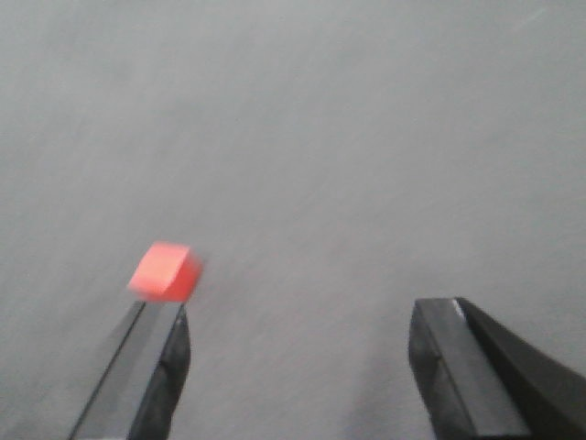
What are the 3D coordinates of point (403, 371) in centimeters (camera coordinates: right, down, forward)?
(8.1, 12.2, 33.3)

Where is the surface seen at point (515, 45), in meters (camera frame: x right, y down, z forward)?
(0.270, -0.194, 0.554)

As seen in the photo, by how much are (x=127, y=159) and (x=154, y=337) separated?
1.483 ft

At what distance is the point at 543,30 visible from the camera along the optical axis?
0.56m

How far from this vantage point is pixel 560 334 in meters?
0.34

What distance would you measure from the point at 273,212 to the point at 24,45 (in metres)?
0.55

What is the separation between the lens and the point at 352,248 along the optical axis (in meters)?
0.41

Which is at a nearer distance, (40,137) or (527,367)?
(527,367)

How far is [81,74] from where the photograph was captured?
0.64 meters

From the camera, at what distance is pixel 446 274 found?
378 millimetres

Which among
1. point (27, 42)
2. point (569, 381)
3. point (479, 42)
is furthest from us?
point (27, 42)

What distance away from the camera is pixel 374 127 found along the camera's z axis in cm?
49.8

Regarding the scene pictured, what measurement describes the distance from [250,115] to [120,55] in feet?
0.84

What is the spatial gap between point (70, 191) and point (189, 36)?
302 millimetres

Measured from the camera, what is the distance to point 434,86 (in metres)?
0.53

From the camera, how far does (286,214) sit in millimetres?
439

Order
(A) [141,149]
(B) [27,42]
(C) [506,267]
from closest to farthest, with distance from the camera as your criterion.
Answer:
(C) [506,267]
(A) [141,149]
(B) [27,42]

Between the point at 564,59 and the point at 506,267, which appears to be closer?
the point at 506,267

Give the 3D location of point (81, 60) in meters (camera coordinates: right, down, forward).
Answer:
(-0.307, -0.209, 0.663)

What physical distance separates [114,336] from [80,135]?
1.699 feet

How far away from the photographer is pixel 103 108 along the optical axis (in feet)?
1.92

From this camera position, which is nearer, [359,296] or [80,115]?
[359,296]

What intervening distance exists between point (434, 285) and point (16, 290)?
1.236 feet
